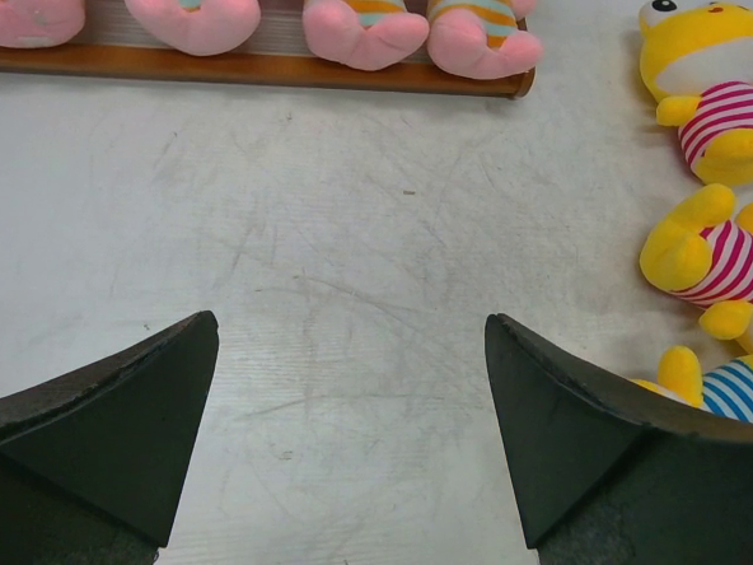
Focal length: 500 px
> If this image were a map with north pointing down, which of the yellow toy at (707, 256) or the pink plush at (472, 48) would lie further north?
the yellow toy
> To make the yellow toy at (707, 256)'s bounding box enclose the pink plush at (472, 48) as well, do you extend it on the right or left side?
left
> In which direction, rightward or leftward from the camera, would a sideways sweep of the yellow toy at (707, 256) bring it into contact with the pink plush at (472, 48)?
leftward
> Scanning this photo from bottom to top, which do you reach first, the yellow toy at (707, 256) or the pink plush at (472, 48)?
the yellow toy
